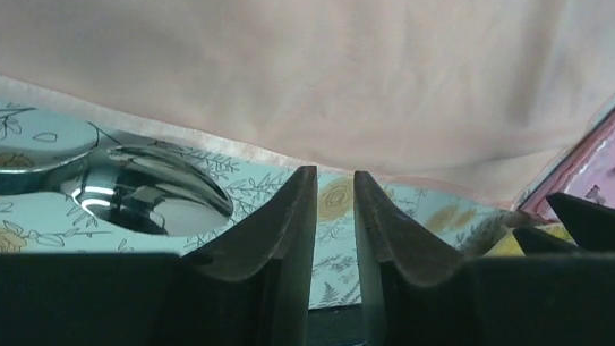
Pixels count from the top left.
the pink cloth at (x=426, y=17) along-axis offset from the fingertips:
10 centimetres.
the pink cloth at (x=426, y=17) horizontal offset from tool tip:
Right: 4 centimetres.
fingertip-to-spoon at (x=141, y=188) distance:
7 centimetres.
